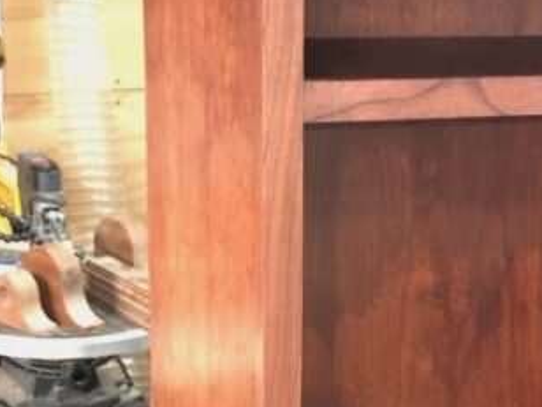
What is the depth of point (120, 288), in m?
2.258
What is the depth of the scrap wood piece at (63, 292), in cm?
218.6
